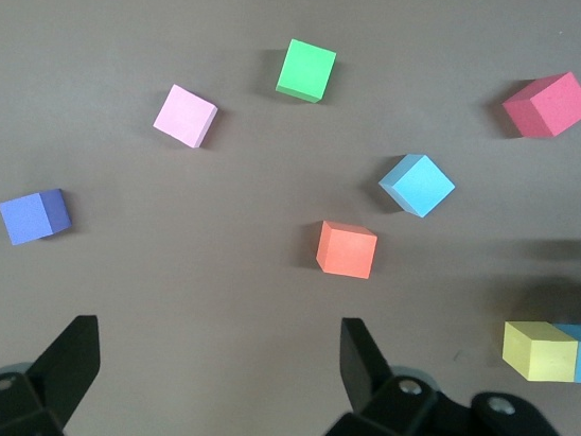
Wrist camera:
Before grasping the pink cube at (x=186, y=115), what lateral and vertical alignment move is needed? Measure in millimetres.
67 mm left / 121 mm up
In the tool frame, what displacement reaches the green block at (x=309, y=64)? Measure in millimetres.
92 mm right / 186 mm up / 380 mm forward
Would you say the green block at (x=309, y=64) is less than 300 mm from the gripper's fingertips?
nope
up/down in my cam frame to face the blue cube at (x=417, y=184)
up
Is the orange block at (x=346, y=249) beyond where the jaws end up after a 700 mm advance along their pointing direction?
nope
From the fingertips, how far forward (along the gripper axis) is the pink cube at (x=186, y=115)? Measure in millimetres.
~385 mm
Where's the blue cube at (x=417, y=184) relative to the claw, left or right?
right
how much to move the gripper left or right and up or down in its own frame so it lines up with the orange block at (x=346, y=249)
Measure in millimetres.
145 mm right / 57 mm down
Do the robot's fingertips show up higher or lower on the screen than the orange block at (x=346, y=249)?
lower
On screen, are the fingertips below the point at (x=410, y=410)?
nope
